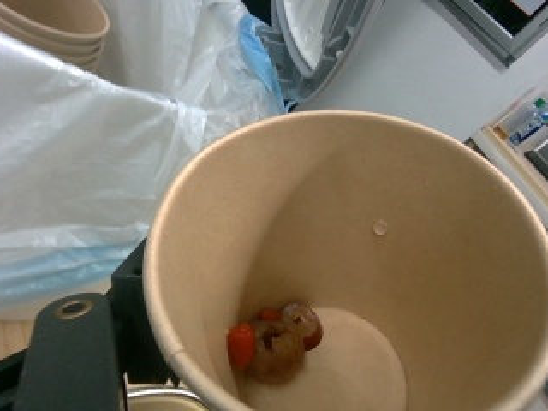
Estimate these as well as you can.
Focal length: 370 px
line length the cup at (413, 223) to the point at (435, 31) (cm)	154.9
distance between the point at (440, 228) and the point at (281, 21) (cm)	19.0
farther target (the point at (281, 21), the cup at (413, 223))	point at (281, 21)
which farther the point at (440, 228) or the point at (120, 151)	point at (120, 151)
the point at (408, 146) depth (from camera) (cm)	9.4
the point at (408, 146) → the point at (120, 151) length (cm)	11.7
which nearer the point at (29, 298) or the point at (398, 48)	point at (29, 298)
